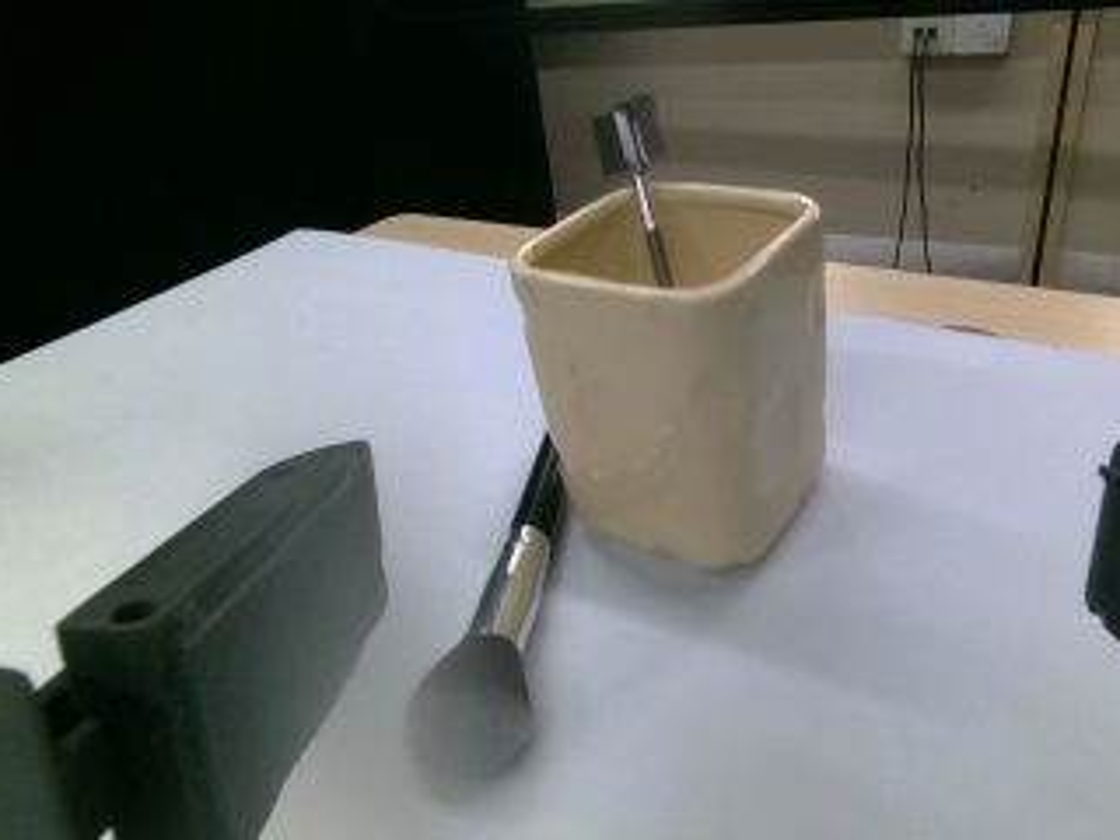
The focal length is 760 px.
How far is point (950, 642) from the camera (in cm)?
22.9
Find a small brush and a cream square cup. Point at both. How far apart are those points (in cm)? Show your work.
Small brush: pixel (628, 138), depth ≈ 26.9 cm
Cream square cup: pixel (680, 372), depth ≈ 21.1 cm
Gap across the image ≈ 8.8 cm
Depth gap = 26.9 - 21.1 = 5.8 cm
Distance = √(gap across the image² + depth gap²) = √(8.8² + 5.8²) = 10.5 cm
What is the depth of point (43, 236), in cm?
80.3
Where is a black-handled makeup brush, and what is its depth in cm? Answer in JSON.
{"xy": [470, 701], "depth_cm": 20.3}
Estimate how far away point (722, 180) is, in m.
1.61
